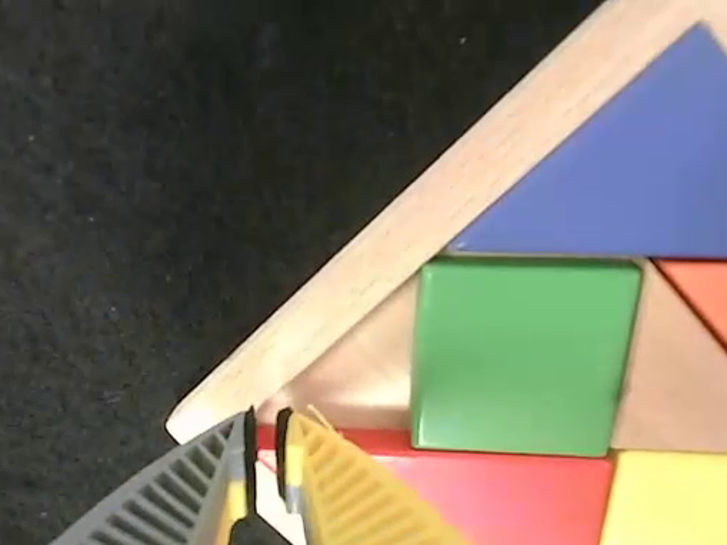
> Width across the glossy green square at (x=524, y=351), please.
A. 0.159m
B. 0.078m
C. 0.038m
C.
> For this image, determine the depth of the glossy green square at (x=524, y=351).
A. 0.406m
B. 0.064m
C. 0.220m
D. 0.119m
D.
